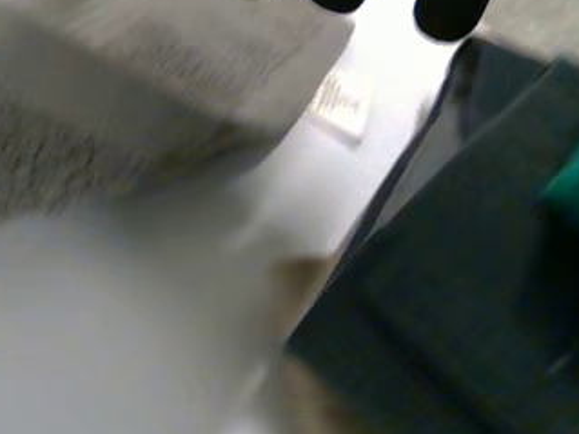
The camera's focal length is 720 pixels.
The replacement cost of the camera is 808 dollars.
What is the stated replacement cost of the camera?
808 dollars
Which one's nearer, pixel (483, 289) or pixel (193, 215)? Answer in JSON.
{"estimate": "pixel (483, 289)"}
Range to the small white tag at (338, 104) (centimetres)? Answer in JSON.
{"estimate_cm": 29.7}
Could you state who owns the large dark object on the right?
The photo cannot tell that.
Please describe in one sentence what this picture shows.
The image is a blurry close-up of a pale, smooth surface with a rough-textured grey item at the upper left, a small white piece bearing markings near the top, and a large dark object on the right.
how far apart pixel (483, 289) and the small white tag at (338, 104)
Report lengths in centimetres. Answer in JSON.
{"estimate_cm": 17.2}
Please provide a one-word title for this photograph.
Close-up
